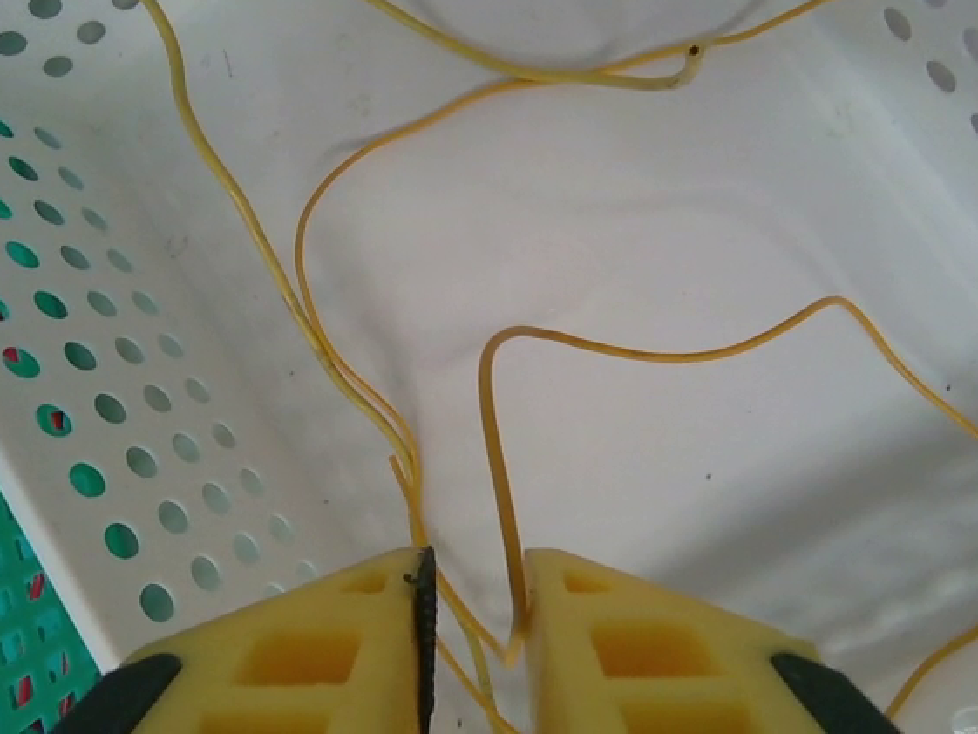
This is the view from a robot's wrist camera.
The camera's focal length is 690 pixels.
> Taking min over x of the image's centre point and the teal basket at (2, 656), which would be picked, the centre or the object? Format: JSON
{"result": "the object"}
> If the camera pans steadily, which direction, left or right, keeps the teal basket at (2, 656) in view the longest? Format: JSON
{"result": "left"}
